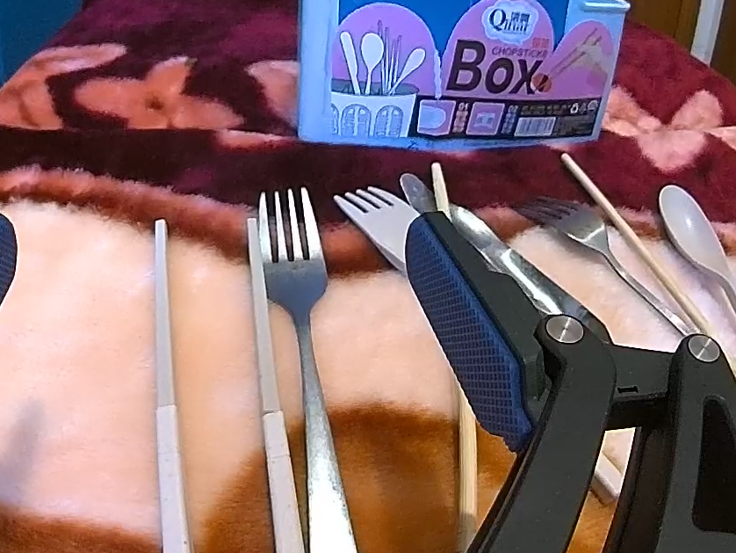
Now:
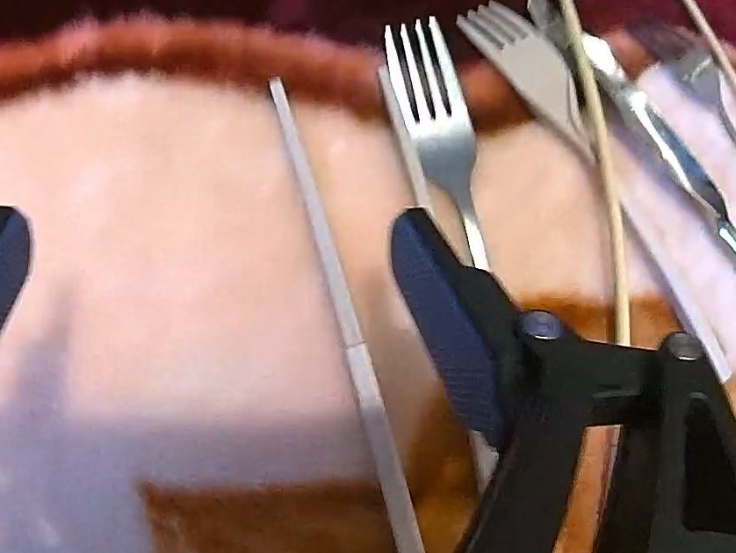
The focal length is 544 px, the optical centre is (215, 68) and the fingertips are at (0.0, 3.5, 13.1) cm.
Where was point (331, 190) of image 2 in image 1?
[185, 303]
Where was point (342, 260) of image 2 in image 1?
[176, 354]
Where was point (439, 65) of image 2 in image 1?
[304, 221]
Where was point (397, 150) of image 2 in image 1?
[249, 280]
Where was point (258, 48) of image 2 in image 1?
[154, 199]
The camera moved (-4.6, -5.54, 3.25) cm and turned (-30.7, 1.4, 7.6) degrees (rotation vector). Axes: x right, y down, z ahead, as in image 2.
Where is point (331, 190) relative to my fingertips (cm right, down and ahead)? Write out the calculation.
Same point in image 1: (185, 303)
Lens distortion: significant, but it mostly cancels in the depth
Without the rotation = (185, 303) rotated by (30.7, -1.4, -7.6) degrees = (184, 1)
Disparity in y = 1 − 190 = -189 px
Pixels from centre = 1 − 68 = -67 px
Depth = (focal length × move down − pixels from centre × move ahead) ÷ disparity = (544 × (-5.54) − (-67) × 3.25) ÷ (-189) = (-3013.76 − (-217.75)) ÷ (-189) = -2796.01 ÷ (-189) = 14.8 cm
Right of the camera ≈ 3.3 cm
Down from the camera ≈ 3.4 cm
From the fingertips = (right, down, depth) − fingertips = (3.3, 3.4, 14.8) − (0.0, 3.5, 13.1) = (3.3, -0.1, 1.7) cm
Between the fingers? no
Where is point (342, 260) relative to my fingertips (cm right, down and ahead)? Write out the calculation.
Same point in image 1: (176, 354)
Lens distortion: significant, but it mostly cancels in the depth
Without the rotation = (176, 354) rotated by (30.7, -1.4, -7.6) degrees = (183, 44)
Disparity in y = 44 − 260 = -216 px
Pixels from centre = 44 − 68 = -24 px
Depth = (focal length × move down − pixels from centre × move ahead) ÷ disparity = (544 × (-5.54) − (-24) × 3.25) ÷ (-216) = (-3013.76 − (-78)) ÷ (-216) = -2935.76 ÷ (-216) = 13.6 cm
Right of the camera ≈ 3.4 cm
Down from the camera ≈ 5.1 cm
From the fingertips = (right, down, depth) − fingertips = (3.4, 5.1, 13.6) − (0.0, 3.5, 13.1) = (3.4, 1.6, 0.5) cm
Between the fingers? maybe
